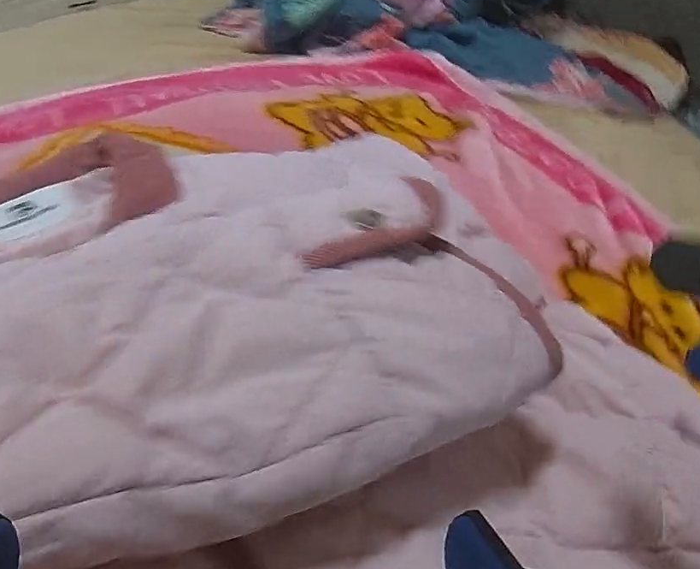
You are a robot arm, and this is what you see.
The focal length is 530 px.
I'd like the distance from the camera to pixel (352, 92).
65.2 centimetres from the camera.
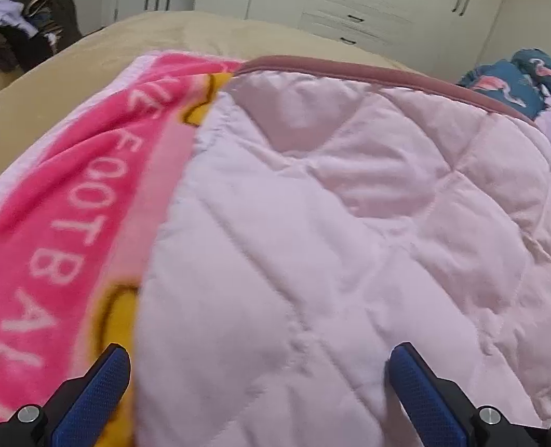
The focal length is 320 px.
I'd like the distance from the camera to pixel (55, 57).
53.8 centimetres from the camera.
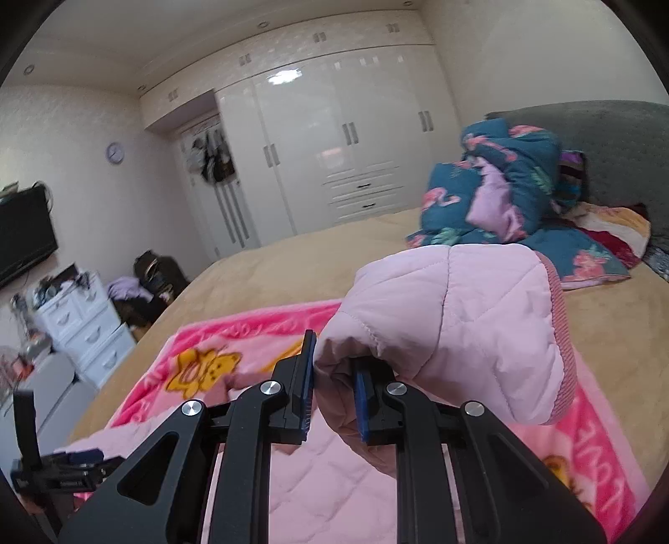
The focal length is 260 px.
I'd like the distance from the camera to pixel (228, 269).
139.3 centimetres from the camera.
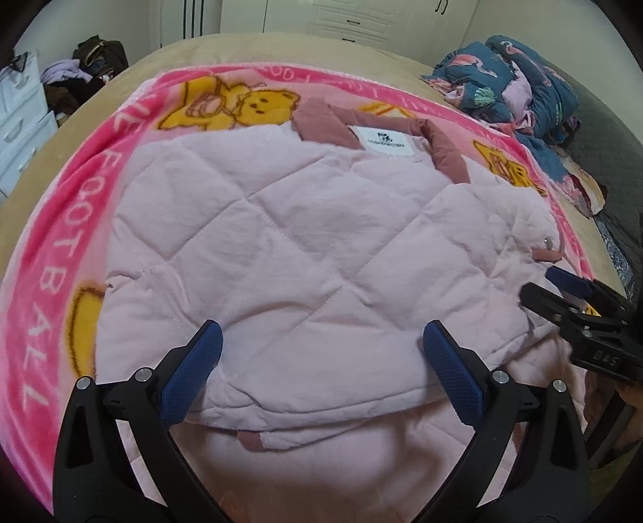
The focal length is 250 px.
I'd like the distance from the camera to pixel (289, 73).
40.6 centimetres from the camera.
